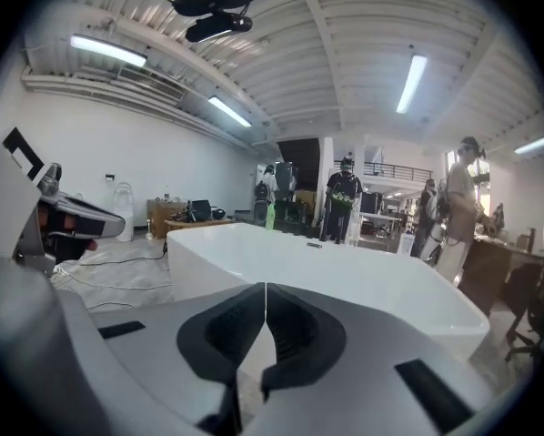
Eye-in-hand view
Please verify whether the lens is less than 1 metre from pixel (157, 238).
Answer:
No
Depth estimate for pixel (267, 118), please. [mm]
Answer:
2490 millimetres
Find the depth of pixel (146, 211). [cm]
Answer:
219.4 centimetres
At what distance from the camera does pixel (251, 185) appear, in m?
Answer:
4.892 metres
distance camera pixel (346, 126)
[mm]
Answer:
2498 millimetres
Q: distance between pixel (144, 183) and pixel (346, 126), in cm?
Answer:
441.5 centimetres
